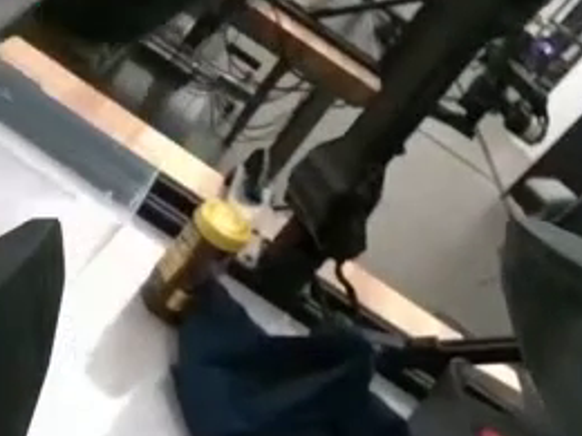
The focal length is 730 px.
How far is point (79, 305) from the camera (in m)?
0.58
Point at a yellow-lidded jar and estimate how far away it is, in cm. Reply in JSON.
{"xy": [216, 233], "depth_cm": 58.4}
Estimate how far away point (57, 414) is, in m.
0.49
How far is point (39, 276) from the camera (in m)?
0.09
